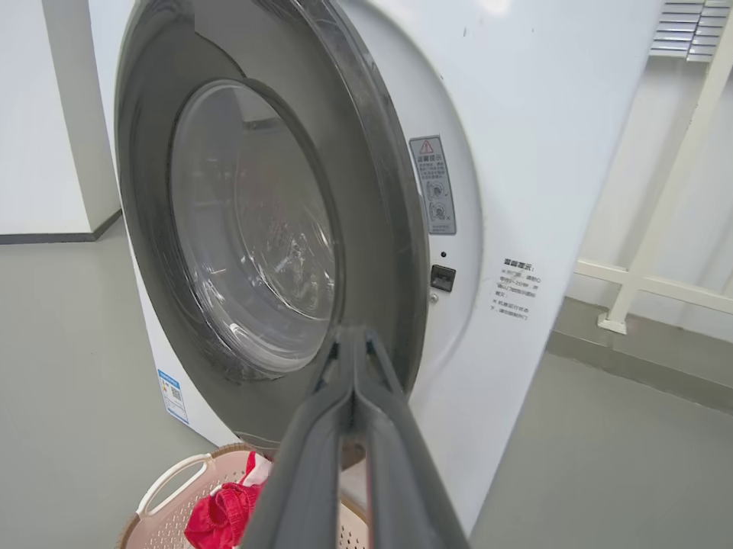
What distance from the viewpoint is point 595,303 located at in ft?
4.435

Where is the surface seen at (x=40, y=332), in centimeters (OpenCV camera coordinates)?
(-102.9, 18.1, 107.9)

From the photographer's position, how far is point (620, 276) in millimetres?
1197

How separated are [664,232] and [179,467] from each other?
1.320 meters

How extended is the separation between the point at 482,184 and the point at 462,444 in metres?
0.276

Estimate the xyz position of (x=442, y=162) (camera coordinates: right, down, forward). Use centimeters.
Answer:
(6.7, -10.1, 35.2)

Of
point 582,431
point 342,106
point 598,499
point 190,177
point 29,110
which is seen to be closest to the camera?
point 342,106

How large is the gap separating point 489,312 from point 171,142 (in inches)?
17.11

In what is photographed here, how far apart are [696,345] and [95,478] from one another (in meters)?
1.658

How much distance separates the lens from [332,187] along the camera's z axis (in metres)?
0.275

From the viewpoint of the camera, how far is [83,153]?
1.734m

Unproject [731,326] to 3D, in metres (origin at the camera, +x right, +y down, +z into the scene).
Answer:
(1.142, 0.163, 1.193)

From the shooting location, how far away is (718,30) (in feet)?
3.177

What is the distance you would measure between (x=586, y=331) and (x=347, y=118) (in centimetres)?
123.0

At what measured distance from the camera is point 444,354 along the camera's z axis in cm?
39.8

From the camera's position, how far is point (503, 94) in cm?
29.8

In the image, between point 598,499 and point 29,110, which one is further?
point 29,110

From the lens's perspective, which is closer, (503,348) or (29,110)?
(503,348)

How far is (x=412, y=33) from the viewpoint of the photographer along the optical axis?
1.038 ft

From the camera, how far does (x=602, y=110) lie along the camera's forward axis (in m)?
0.272

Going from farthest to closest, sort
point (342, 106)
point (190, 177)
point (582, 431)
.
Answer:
point (582, 431)
point (190, 177)
point (342, 106)

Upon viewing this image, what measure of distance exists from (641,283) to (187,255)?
1266 millimetres
